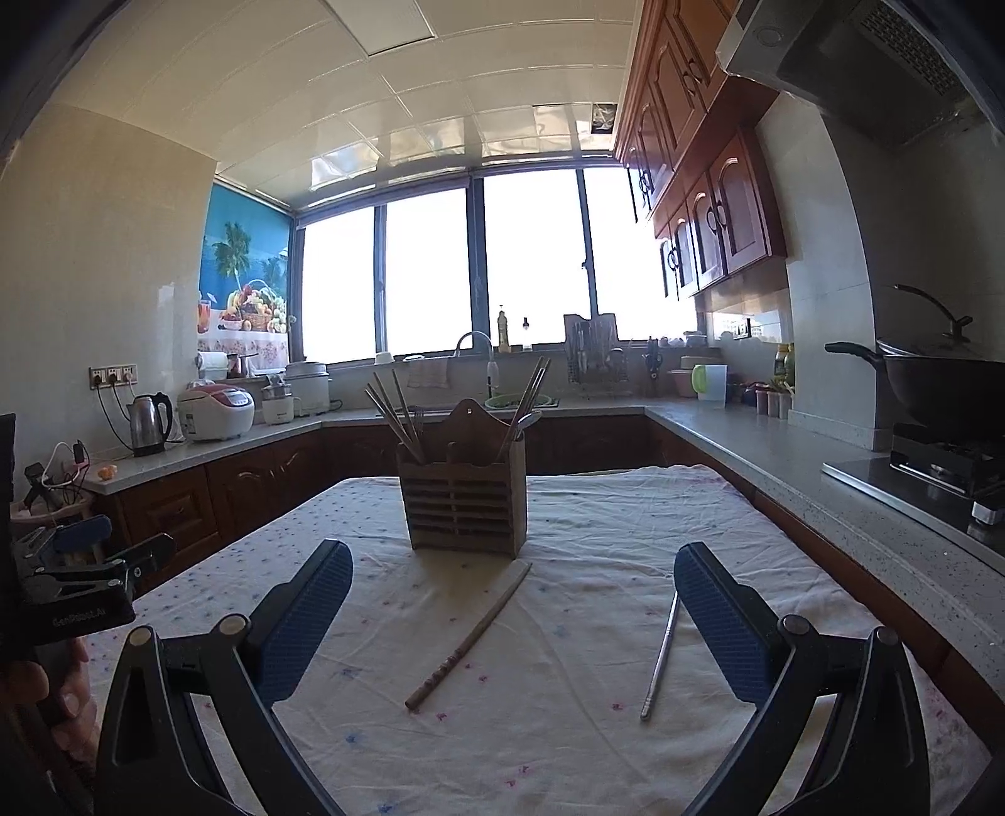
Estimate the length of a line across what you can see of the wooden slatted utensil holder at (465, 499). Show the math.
Real span ≈ 19.0 cm
Edge pixels: (460, 402), (463, 550)
Span in the image = √((463 - 460)² + (550 - 402)²) = 148 px
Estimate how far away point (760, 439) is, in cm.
71.5
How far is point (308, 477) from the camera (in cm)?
155.0
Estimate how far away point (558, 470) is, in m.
1.554
